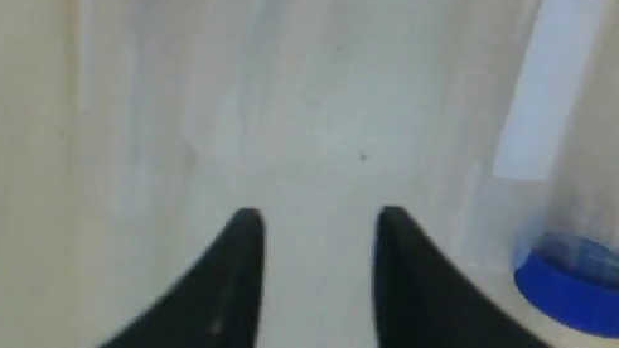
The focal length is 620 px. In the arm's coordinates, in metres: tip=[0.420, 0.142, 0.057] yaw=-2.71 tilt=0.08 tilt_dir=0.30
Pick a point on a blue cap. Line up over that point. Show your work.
Blue cap: pixel (588, 289)
Going straight down, the gripper lands at: (335, 143)
Error right in the image ~ 0.065 m
Error up in the image ~ -0.029 m
Image right, in the arm's axes = (cos(yaw), sin(yaw)) = (cos(-2.71), sin(-2.71)) = (-0.908, -0.418)
Image up, in the arm's axes = (-sin(yaw), cos(yaw)) = (0.418, -0.908)
Move = error right * image right + error up * image up = 0.065 * (-0.908, -0.418) + (-0.029) * (0.418, -0.908) = (-0.071, -0.001) m
Target = tip + move = (0.420, 0.142) + (-0.071, -0.001) = (0.349, 0.141) m
Distance to move = sqrt((-0.071)**2 + (-0.001)**2) = 0.071 m
Lined up to begin with (within 0.02 m)? 0.071 >= 0.02, so no
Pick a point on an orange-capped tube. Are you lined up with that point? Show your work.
Orange-capped tube: pixel (547, 82)
Going straight down, the gripper lands at: (335, 143)
Error right in the image ~ 0.053 m
Error up in the image ~ 0.020 m
Image right, in the arm's axes = (cos(yaw), sin(yaw)) = (cos(-2.71), sin(-2.71)) = (-0.908, -0.418)
Image up, in the arm's axes = (-sin(yaw), cos(yaw)) = (0.418, -0.908)
Move = error right * image right + error up * image up = 0.053 * (-0.908, -0.418) + 0.020 * (0.418, -0.908) = (-0.040, -0.040) m
Target = tip + move = (0.420, 0.142) + (-0.040, -0.040) = (0.380, 0.102) m
Distance to move = sqrt((-0.040)**2 + (-0.040)**2) = 0.057 m
Lined up (within 0.02 m)? 0.057 >= 0.02, so no
